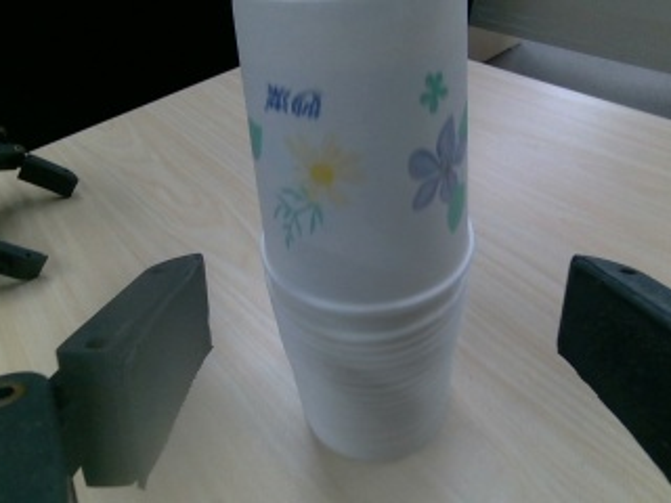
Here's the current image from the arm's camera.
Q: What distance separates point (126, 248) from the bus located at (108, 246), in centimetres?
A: I can't spot any bus.
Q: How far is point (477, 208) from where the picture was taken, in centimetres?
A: 32.7 centimeters.
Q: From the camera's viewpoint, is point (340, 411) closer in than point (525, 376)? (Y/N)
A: Y.
